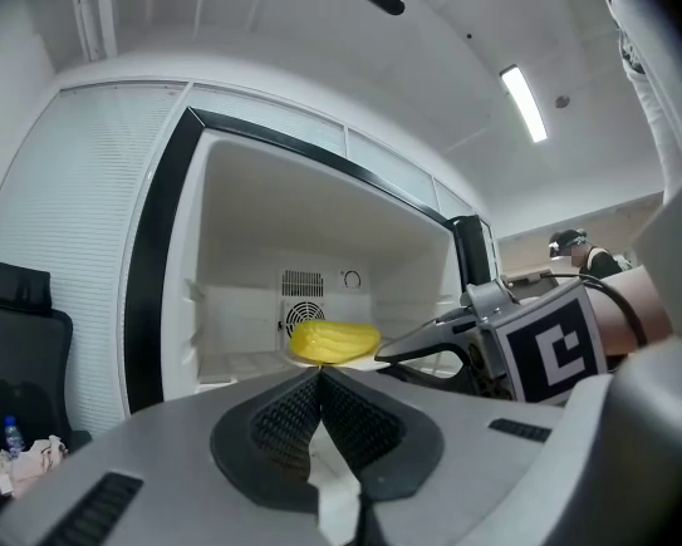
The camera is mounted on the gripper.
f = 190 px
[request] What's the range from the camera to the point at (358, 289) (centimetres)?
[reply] 42.6 centimetres
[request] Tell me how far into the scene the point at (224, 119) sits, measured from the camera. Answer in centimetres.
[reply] 10.5 centimetres
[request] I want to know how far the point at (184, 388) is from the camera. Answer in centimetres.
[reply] 7.7 centimetres
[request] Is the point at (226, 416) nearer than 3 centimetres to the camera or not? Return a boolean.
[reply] False
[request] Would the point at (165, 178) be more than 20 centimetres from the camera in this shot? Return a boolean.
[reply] False
